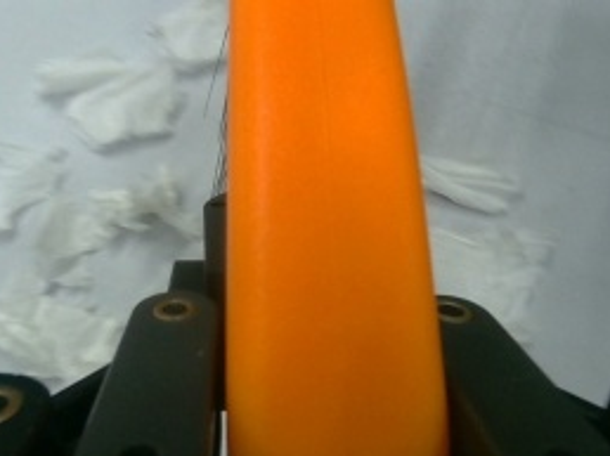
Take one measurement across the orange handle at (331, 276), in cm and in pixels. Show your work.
Actual size ≈ 2.9 cm
Endpoints: (228, 276), (429, 276)
Size in the image = 429 - 228 = 201 px
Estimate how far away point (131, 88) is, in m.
0.246
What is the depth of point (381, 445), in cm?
6.6
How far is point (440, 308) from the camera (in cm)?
9.0
